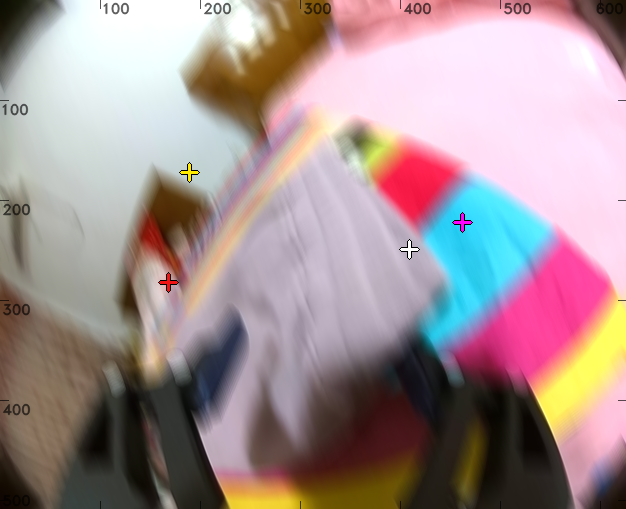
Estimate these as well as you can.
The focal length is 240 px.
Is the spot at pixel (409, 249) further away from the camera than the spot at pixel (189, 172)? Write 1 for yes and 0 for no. 0
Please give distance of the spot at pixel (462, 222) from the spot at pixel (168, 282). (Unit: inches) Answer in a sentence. In the real scene, the spot at pixel (462, 222) and the spot at pixel (168, 282) are separated by 56.8 inches, point to point.
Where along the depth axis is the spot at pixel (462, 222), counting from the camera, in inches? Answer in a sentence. The spot at pixel (462, 222) has a depth from the camera of 4.4 inches.
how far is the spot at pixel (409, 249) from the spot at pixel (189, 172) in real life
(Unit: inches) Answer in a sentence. The Euclidean distance from the spot at pixel (189, 172) to the spot at pixel (409, 249) measures 66.0 inches.
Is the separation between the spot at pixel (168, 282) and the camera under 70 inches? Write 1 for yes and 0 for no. 1
